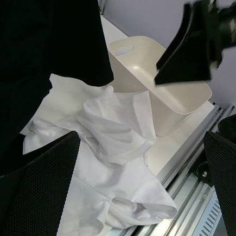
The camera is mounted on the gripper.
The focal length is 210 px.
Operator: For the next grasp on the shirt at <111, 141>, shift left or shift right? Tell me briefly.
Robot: That's left.
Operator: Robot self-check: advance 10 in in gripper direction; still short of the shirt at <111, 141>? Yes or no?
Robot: no
